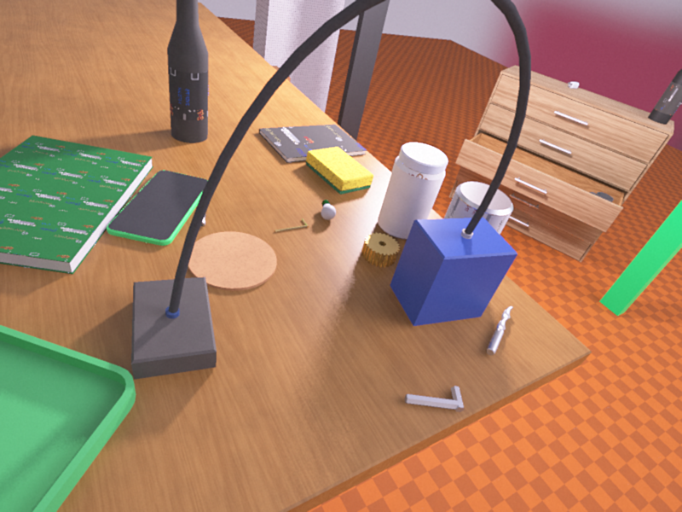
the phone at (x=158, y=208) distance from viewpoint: 554 mm
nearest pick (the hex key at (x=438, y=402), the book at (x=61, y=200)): The hex key
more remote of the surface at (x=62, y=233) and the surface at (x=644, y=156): The surface at (x=644, y=156)
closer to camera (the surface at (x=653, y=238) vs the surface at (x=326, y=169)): The surface at (x=326, y=169)
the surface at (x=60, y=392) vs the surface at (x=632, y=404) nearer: The surface at (x=60, y=392)
